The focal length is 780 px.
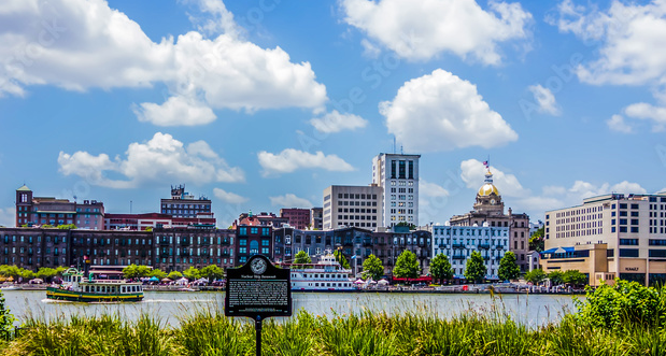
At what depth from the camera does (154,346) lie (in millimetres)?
15516

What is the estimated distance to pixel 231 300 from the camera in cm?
1492

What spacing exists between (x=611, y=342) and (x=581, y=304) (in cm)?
514

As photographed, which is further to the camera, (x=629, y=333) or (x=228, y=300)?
(x=629, y=333)

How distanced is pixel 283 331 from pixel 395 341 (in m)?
2.45

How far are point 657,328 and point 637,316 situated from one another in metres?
1.46

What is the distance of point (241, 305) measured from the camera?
14924 mm

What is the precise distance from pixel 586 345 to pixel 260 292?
694 centimetres

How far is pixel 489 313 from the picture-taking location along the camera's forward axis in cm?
1840

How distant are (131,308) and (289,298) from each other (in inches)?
2433

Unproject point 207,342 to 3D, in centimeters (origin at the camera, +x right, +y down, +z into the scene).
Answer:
(-262, 343, 1604)

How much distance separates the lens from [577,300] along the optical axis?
2125 centimetres

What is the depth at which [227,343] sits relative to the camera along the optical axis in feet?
52.7

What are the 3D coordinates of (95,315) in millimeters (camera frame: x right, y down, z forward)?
(-5983, 3469, 19238)

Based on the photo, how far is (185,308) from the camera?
18.4m

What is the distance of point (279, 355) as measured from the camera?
15.8 metres

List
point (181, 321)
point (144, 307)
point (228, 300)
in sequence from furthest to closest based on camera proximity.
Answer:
point (144, 307) → point (181, 321) → point (228, 300)

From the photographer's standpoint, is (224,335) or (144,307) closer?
(224,335)

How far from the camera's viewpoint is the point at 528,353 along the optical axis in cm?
1607

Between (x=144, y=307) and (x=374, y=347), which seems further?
(x=144, y=307)

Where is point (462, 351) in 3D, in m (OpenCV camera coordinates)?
(2.60, 3.51, 15.90)

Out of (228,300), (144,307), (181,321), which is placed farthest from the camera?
(144,307)

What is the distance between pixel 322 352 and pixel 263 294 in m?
2.02
